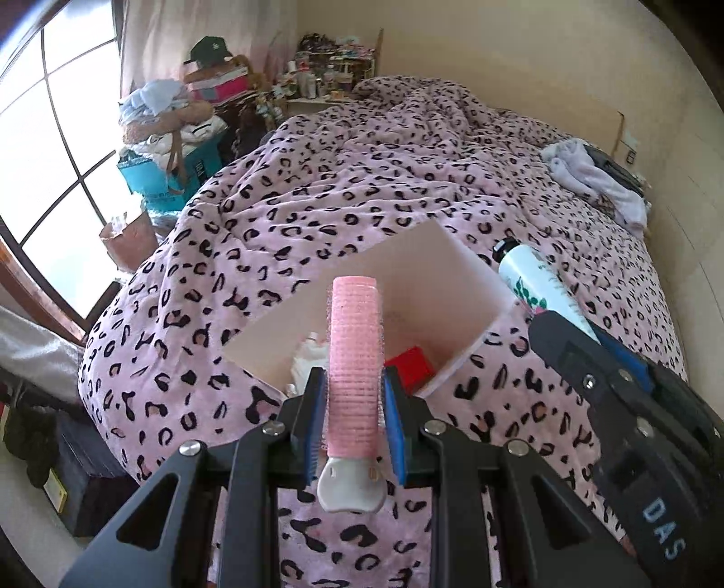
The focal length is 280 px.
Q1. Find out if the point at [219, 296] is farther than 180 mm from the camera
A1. yes

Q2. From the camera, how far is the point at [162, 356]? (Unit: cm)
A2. Roughly 34.3 cm.

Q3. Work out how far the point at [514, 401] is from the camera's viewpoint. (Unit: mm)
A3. Approximately 329 mm.

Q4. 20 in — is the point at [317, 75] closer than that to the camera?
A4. no

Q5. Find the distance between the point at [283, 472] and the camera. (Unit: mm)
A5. The depth is 65 mm.

